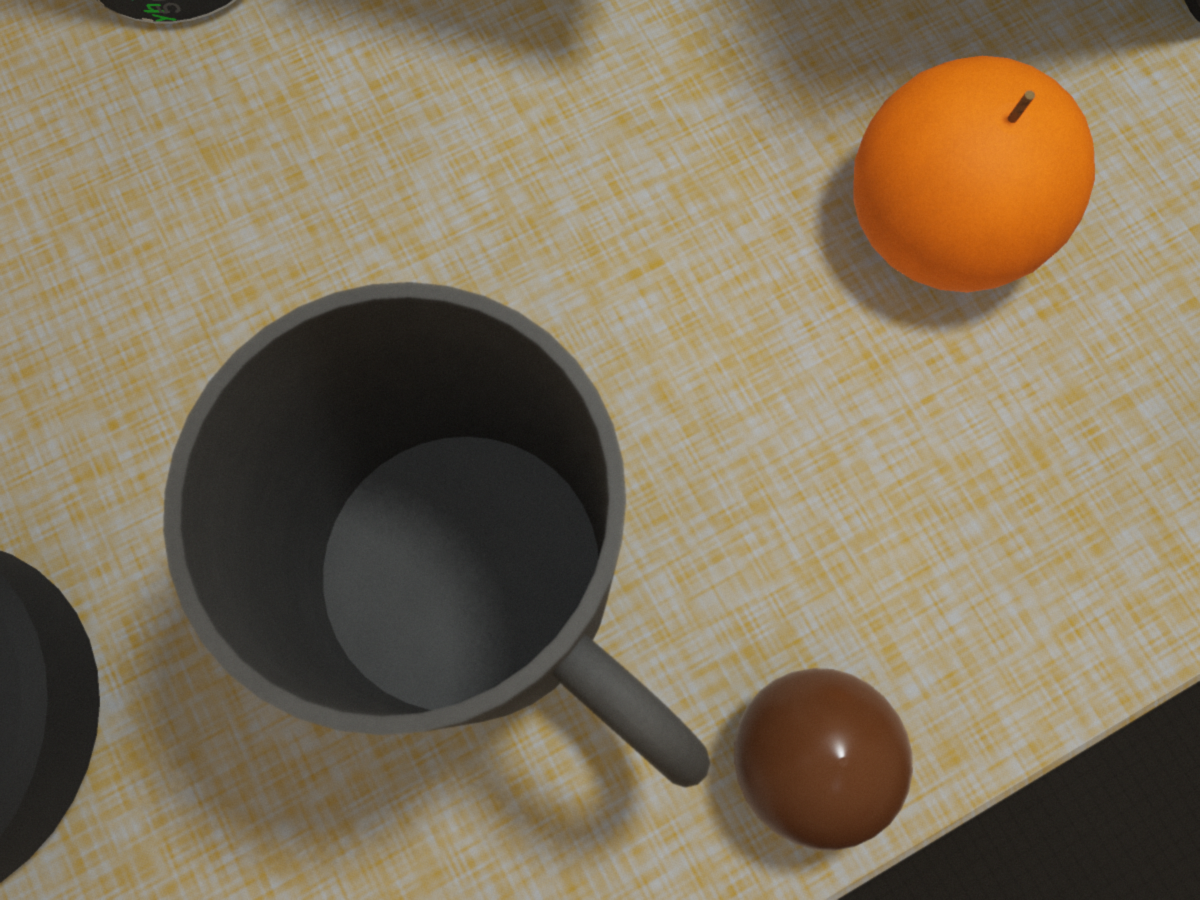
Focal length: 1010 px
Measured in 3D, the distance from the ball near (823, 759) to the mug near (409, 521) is 0.125 m.
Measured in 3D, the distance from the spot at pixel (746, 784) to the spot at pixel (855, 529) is 0.081 m.
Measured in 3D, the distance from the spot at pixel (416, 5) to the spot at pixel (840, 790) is 0.264 m.
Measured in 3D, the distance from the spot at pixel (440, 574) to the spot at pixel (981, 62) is 0.196 m.
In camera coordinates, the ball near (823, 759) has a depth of 0.229 m.
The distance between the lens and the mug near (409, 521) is 0.279 m.
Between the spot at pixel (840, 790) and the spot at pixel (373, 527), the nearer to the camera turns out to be the spot at pixel (840, 790).
